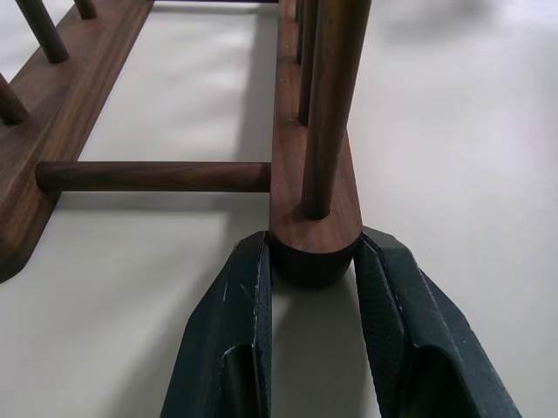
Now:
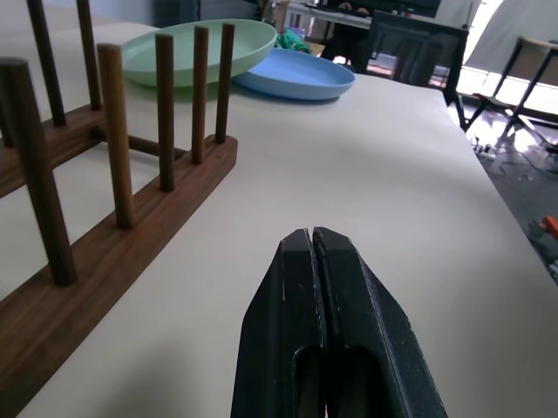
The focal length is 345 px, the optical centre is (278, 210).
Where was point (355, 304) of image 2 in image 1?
on the gripper
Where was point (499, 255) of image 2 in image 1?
out of view
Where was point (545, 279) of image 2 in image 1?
out of view
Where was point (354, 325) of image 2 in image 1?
on the gripper
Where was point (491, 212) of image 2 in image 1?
out of view
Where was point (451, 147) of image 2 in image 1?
out of view
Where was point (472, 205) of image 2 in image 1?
out of view
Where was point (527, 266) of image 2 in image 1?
out of view
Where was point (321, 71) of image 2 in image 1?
out of view
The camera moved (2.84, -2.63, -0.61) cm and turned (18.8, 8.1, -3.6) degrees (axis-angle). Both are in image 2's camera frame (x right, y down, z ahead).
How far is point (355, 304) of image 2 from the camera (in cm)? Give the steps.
In image 1: it moves with the camera, so can't triangulate
Depth by eye ≈ 6.5 cm
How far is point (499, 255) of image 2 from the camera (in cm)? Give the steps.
In image 1: out of view, so can't triangulate
Depth by eye ≈ 25.5 cm
